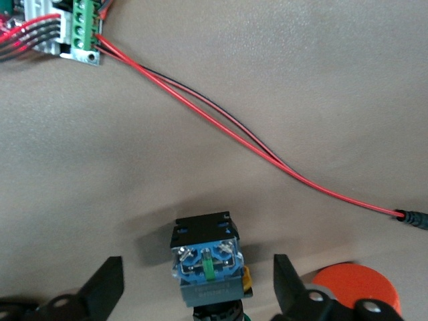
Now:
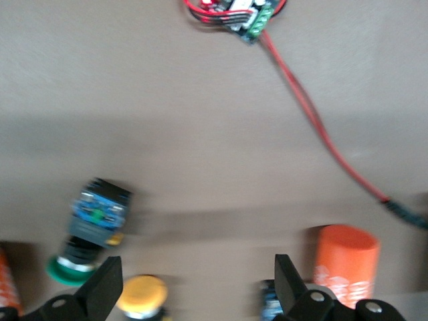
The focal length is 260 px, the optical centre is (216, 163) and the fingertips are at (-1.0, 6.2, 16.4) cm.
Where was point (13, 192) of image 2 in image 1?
out of view
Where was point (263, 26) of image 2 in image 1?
[89, 33]
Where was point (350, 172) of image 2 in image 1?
[328, 193]
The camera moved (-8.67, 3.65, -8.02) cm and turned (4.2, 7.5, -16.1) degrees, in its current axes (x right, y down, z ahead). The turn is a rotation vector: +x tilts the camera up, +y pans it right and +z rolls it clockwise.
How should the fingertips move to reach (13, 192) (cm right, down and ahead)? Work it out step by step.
Same point in image 1: out of view, so can't triangulate
Depth by eye: about 21.1 cm
Right of the camera: about -16.7 cm
Down from the camera: about 2.4 cm
From the fingertips = (right, down, depth) - fingertips = (-16.7, 2.4, 21.1) - (-1.0, 6.2, 16.4) = (-15.7, -3.8, 4.7) cm
Would the fingertips close on that exact spot? no
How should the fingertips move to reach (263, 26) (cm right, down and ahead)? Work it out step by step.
Same point in image 1: (89, 33)
Lens distortion: small
Corrected for the turn = (89, 33) rotated by (-4.2, -7.5, 16.1) degrees = (91, 13)
Disparity in x = 91 - 263 = -172 px
Pixels from centre = 91 - 216 = -125 px
Depth = (focal length * move right - pixels from centre * move ahead) / disparity = (260 * (-8.67) - (-125) * (-8.02)) / (-172) = (-2254.2 - 1002.5) / (-172) = -3256.7 / (-172) = 18.9 cm
Right of the camera: about 3.5 cm
Down from the camera: about -10.1 cm
From the fingertips = (right, down, depth) - fingertips = (3.5, -10.1, 18.9) - (-1.0, 6.2, 16.4) = (4.5, -16.3, 2.5) cm
Would the fingertips close on that exact spot? no
